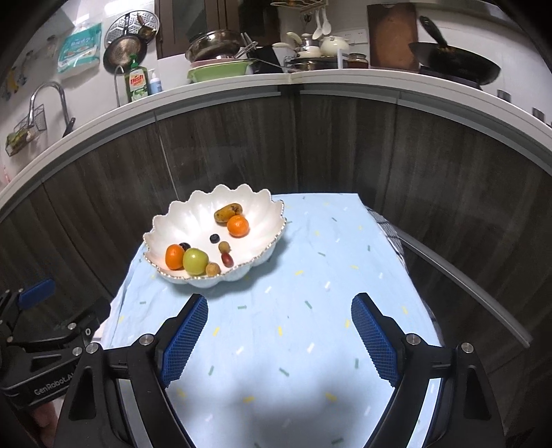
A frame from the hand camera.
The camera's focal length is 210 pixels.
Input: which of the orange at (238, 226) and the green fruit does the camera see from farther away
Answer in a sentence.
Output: The orange is more distant.
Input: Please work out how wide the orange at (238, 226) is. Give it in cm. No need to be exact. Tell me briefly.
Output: Around 4 cm, I'd say.
